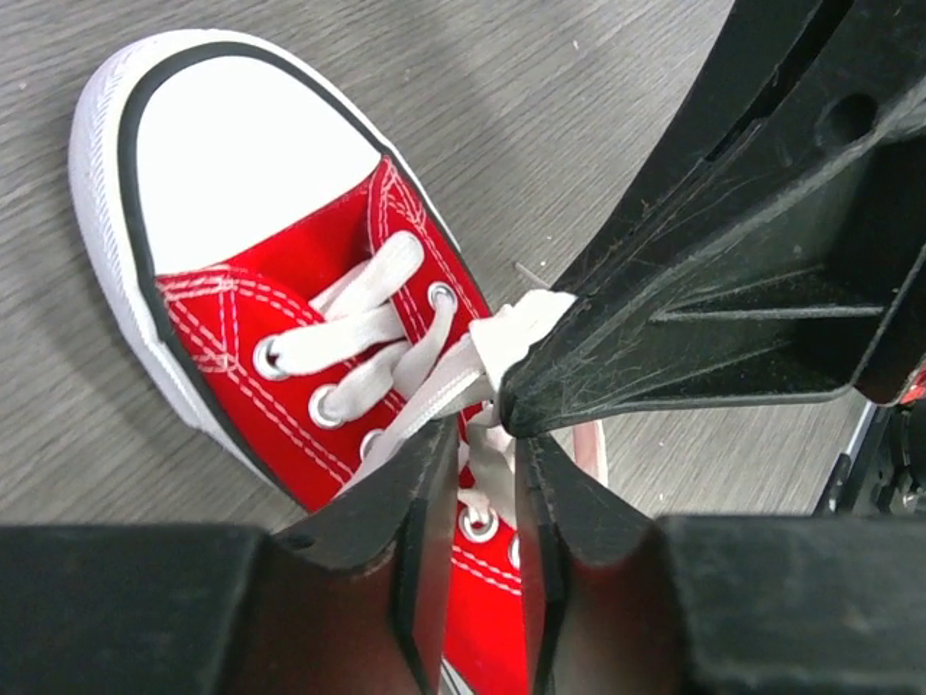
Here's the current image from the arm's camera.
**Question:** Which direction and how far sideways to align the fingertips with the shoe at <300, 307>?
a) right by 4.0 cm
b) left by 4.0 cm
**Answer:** b

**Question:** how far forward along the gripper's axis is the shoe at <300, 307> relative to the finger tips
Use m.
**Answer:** 0.016 m.

